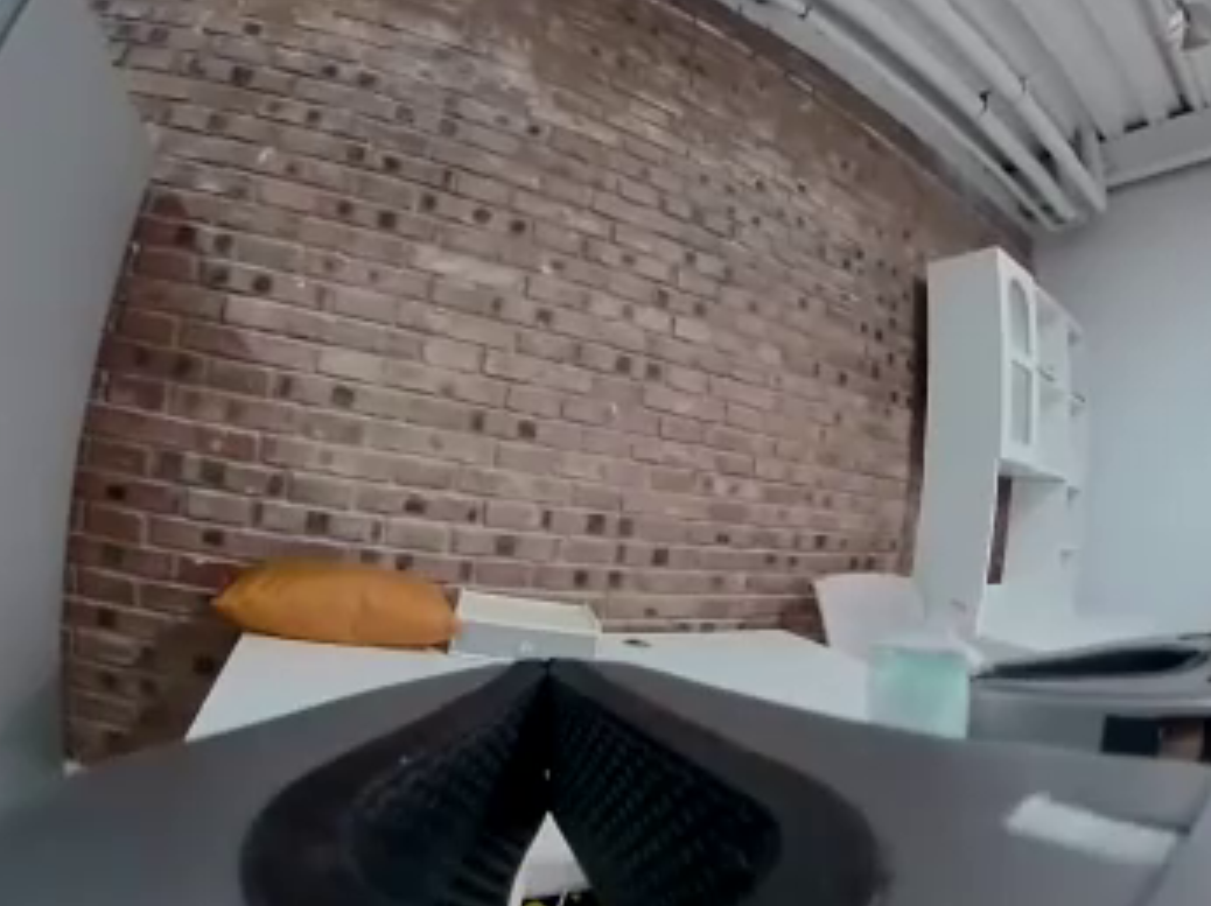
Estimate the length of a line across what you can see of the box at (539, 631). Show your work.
Actual span ≈ 22.8 cm
Edges: (460, 622), (595, 638)
Span in the image = √((595 - 460)² + (638 - 622)²) = 136 px
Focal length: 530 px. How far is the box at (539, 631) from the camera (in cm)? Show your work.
Distance from the camera = focal length · actual span / span in the image = 530 · 22.8 / 136 = 88.9 cm
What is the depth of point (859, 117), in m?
1.654
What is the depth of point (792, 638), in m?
1.216
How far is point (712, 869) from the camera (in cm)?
6.2
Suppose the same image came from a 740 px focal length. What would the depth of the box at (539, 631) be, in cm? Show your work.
Distance from the camera = focal length · actual span / span in the image = 740 · 22.8 / 136 = 124.1 cm
